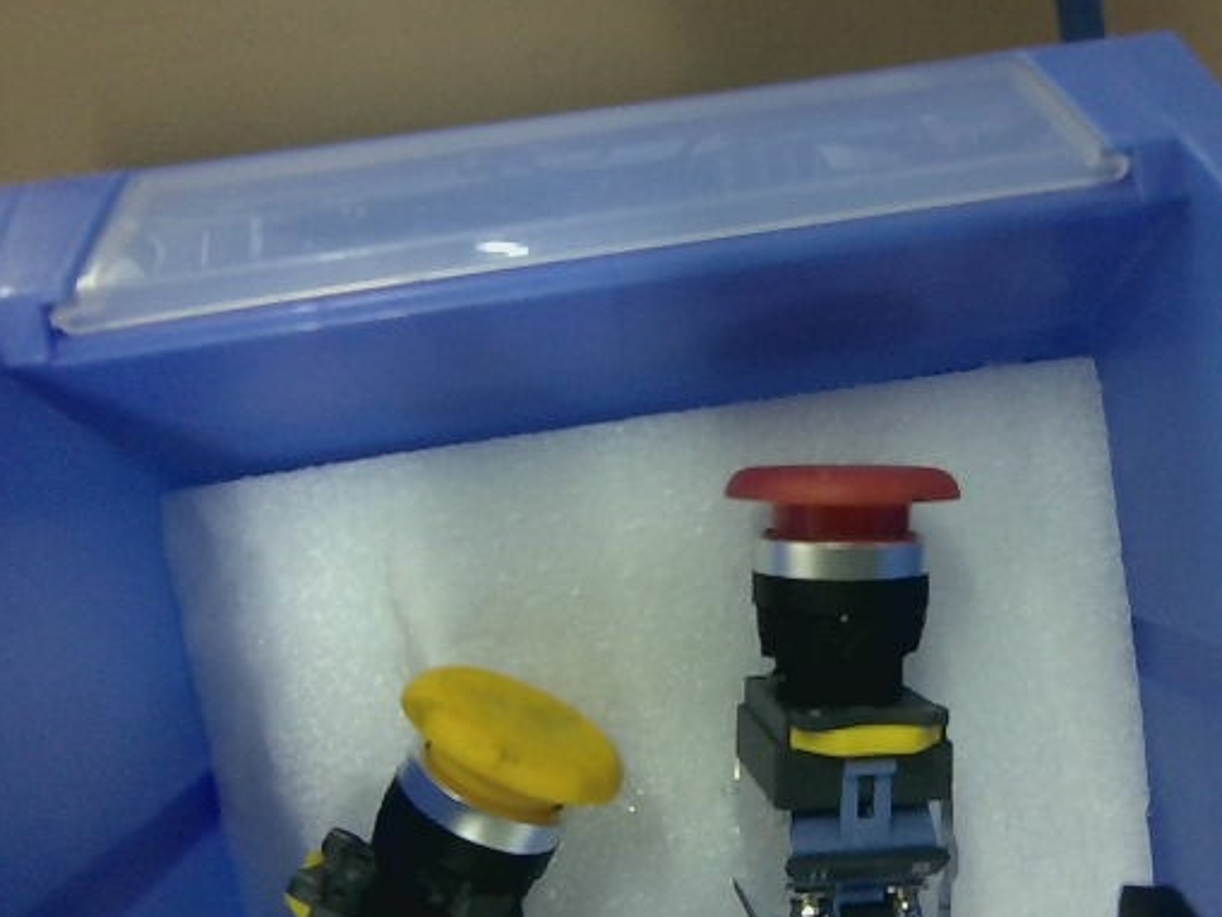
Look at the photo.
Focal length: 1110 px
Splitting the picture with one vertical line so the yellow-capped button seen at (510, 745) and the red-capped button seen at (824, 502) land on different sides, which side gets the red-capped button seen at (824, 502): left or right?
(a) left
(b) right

b

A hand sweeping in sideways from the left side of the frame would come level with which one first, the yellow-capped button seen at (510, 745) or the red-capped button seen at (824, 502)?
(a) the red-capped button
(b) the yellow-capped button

b

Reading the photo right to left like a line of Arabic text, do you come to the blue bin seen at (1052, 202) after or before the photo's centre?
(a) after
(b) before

b

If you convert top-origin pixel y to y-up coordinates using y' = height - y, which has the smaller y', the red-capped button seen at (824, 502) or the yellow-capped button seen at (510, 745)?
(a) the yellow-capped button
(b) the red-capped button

a

